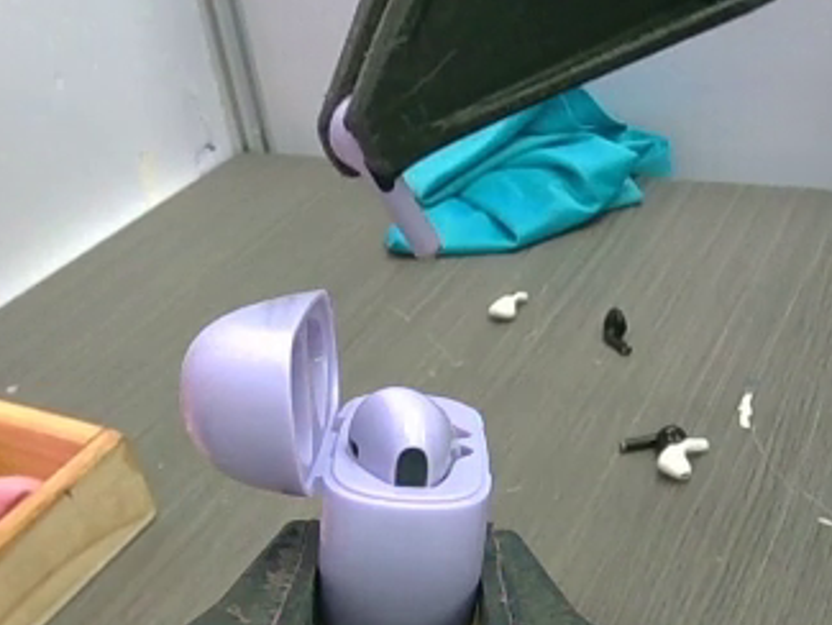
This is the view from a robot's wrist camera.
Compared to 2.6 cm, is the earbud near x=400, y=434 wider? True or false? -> false
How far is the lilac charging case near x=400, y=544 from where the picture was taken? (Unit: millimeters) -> about 113 mm
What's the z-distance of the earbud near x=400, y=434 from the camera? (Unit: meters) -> about 0.12 m
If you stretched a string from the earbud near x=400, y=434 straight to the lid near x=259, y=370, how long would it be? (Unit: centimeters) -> about 2 cm
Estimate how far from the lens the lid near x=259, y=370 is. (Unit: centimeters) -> about 12 cm
